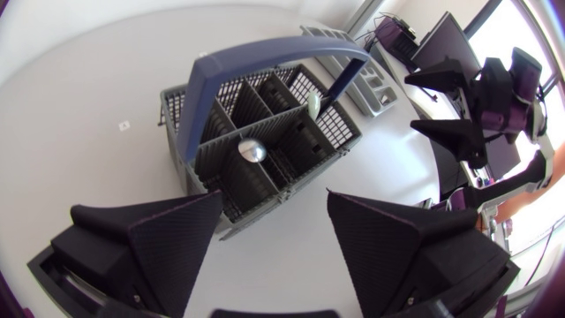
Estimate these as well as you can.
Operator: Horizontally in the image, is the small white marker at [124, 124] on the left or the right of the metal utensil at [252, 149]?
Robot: Left
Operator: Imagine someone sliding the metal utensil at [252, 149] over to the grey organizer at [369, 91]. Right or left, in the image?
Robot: Right
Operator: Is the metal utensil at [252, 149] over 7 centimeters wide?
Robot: No
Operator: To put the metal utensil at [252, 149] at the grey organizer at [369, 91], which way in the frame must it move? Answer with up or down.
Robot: Up
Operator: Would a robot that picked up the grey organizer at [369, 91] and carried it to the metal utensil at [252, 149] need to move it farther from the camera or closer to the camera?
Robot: Closer
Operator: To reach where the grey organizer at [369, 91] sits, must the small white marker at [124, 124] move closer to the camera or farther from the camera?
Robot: Farther
